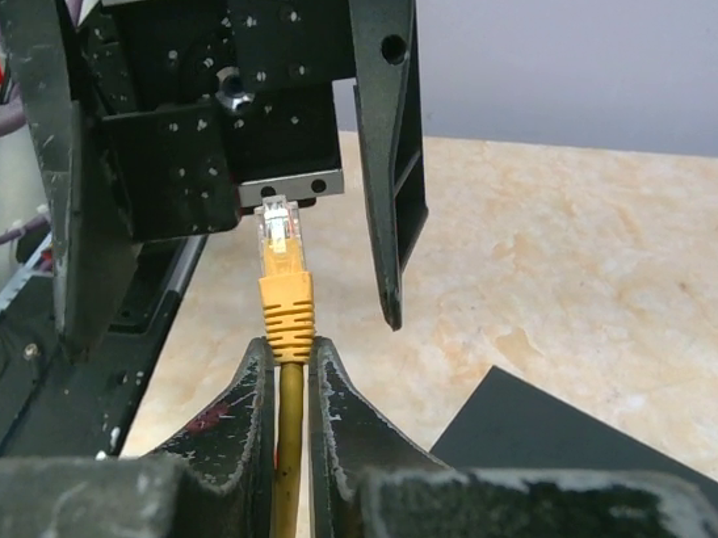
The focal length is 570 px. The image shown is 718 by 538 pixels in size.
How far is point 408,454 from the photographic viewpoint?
0.078 m

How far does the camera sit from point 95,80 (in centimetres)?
18.4

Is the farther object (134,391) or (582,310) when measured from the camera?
(582,310)

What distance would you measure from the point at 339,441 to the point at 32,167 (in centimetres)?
57.1

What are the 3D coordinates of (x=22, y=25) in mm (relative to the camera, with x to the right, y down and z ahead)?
(-100, -73, 162)

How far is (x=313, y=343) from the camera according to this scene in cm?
13.8

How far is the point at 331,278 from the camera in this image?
447mm

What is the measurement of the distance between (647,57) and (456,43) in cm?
21.3

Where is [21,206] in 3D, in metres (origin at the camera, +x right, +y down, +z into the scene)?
(-0.303, -0.056, 0.485)

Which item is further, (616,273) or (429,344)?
(616,273)

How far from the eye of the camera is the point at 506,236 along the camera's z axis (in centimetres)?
51.1

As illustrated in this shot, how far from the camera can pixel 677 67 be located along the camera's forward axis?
665 millimetres

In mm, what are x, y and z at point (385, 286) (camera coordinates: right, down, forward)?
(7, 5, 152)

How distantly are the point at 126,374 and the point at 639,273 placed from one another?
0.406 m

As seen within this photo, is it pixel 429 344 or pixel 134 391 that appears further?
pixel 429 344

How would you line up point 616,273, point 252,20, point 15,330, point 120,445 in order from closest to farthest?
point 252,20
point 120,445
point 15,330
point 616,273

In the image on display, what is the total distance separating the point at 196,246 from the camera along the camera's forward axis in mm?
464

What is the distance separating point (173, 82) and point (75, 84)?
0.125 ft

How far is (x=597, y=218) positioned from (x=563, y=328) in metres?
0.168

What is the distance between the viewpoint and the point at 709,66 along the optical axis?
66.3cm

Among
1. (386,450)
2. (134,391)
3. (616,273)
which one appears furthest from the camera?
(616,273)

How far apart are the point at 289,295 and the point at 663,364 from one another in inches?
13.88

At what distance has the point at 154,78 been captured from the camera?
0.644ft
